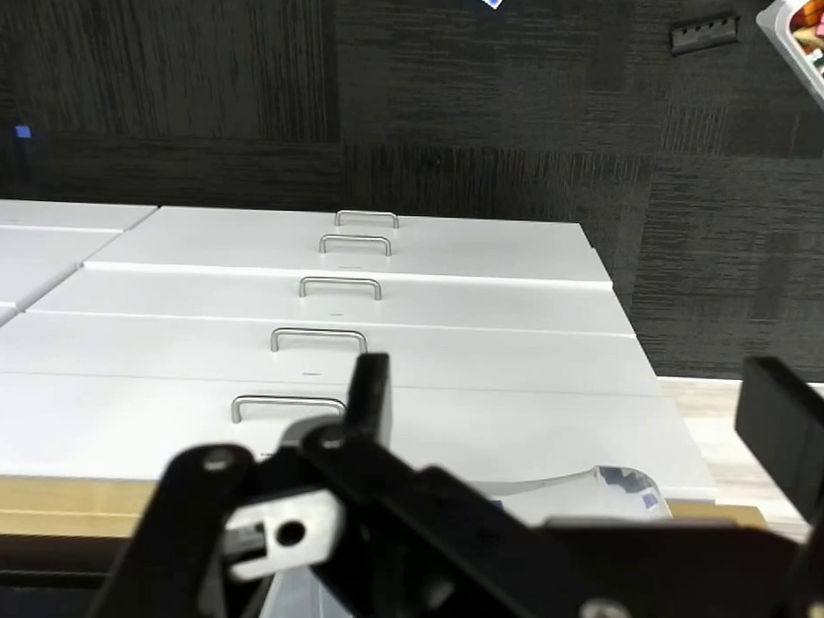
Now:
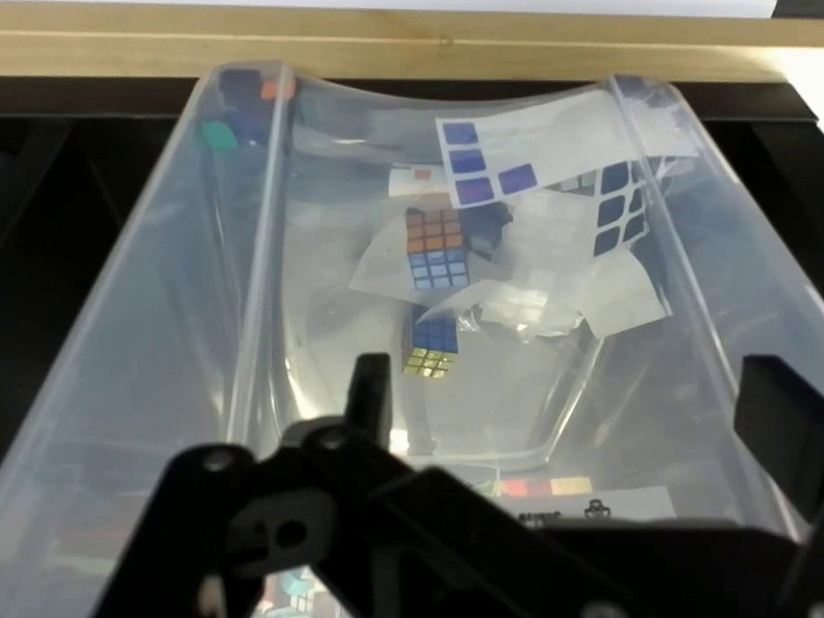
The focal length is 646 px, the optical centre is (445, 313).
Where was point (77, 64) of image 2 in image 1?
hidden
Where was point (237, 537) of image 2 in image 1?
on the gripper
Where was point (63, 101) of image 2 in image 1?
hidden
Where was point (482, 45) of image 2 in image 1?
hidden
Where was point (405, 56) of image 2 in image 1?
hidden
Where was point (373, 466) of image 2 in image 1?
on the gripper
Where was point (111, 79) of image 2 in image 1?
hidden
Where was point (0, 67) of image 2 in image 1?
hidden
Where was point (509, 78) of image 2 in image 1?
hidden
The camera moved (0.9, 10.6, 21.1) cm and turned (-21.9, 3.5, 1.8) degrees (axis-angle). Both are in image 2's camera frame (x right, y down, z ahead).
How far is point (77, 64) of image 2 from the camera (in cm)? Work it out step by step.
Match in image 1: hidden, so can't triangulate
Estimated depth ≈ 32.9 cm
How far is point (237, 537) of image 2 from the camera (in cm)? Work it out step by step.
Match in image 1: it moves with the camera, so can't triangulate
Estimated depth ≈ 9.9 cm
